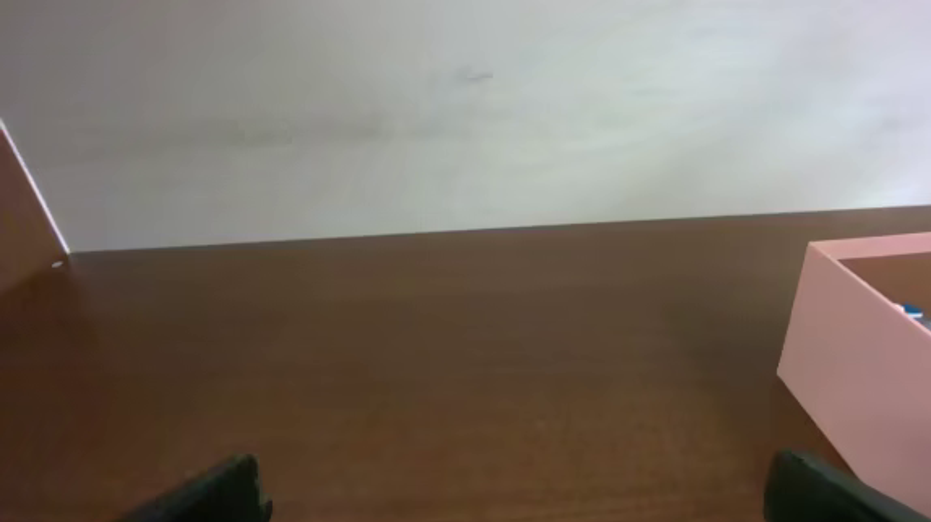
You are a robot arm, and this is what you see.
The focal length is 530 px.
The lateral offset of the box @ (x=891, y=381) from the gripper fingertips is 189 mm right.
The range from the camera to the box @ (x=891, y=381) is 266 mm.
